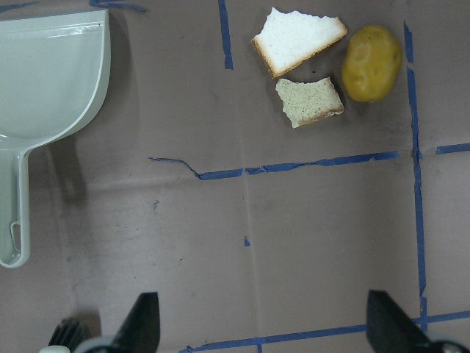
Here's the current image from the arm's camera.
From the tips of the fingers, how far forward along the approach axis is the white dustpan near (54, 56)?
around 29 centimetres

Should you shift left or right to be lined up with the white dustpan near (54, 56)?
left

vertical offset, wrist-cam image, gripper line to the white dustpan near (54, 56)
18 centimetres up

